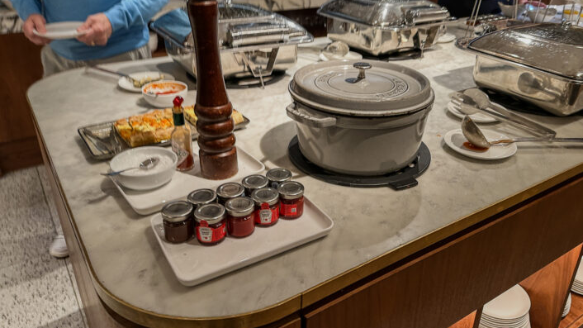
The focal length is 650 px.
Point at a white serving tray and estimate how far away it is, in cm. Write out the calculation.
Location: (240, 249)
Edge pixels: (169, 263), (331, 224)
Apparent size = √((331 − 169)² + (263 − 224)²) = 167 px
True size ≈ 23.8 cm
Depth = focal length × true size ÷ apparent size = 650 × 23.8 ÷ 167 = 92.6 cm
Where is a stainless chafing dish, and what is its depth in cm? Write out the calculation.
Location: (237, 40)
Edge pixels: (149, 26), (310, 40)
Apparent size = √((310 − 149)² + (40 − 26)²) = 162 px
True size ≈ 37.0 cm
Depth = focal length × true size ÷ apparent size = 650 × 37.0 ÷ 162 = 148.5 cm
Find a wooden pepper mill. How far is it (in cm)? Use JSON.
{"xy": [208, 63], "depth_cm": 102.8}
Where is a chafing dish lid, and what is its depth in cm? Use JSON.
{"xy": [564, 51], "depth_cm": 136.2}
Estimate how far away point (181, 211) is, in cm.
93.0
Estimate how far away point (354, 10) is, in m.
1.75
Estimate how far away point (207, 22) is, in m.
1.01
